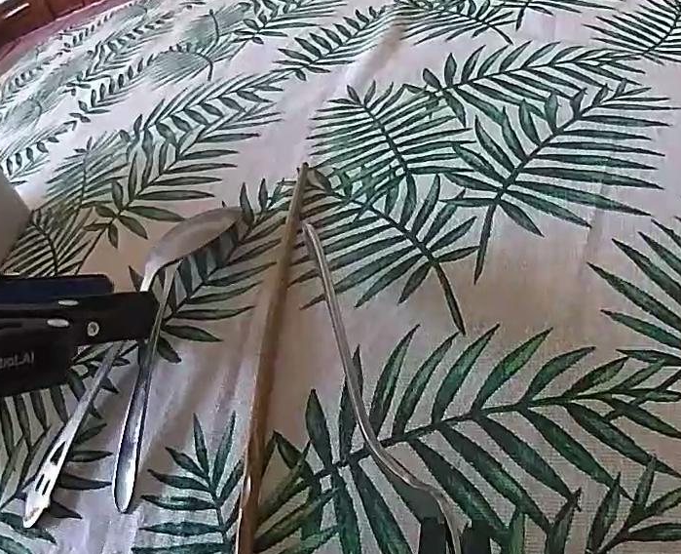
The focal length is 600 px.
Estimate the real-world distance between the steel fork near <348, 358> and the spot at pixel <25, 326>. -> Just about 105 mm.
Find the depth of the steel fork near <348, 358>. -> It's roughly 201 mm from the lens.
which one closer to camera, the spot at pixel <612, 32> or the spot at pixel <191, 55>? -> The spot at pixel <612, 32> sits closer.
